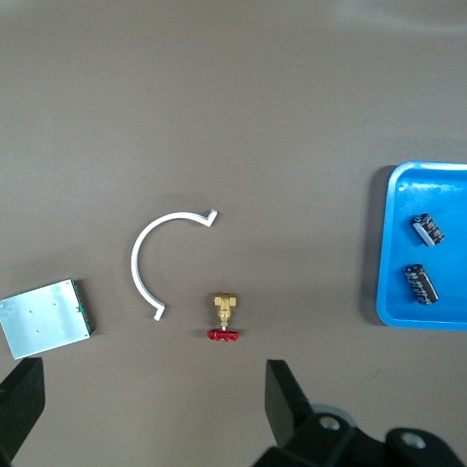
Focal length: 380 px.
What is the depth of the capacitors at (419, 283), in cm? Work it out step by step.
True span ≈ 6.8 cm
Endpoints: (410, 264), (430, 303)
Span in pixels = √((430 − 410)² + (303 − 264)²) = 44 px
Distance from the camera = focal length × true span ÷ span in pixels = 380 × 6.8 ÷ 44 = 58.7 cm
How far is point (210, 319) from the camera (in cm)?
62.9
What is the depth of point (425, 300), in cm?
59.6
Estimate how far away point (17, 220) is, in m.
0.616
